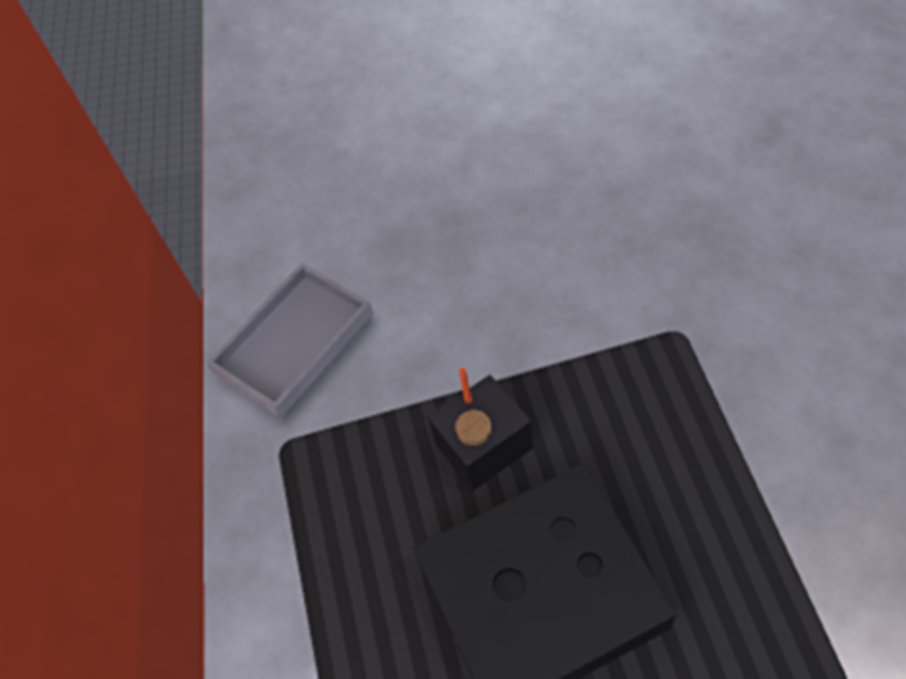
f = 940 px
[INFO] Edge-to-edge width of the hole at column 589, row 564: 1.9 centimeters
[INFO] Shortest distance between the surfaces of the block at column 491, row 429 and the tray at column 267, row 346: 12.6 centimeters
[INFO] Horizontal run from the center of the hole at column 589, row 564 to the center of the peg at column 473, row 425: 13.4 centimeters
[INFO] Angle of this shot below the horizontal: 58 deg
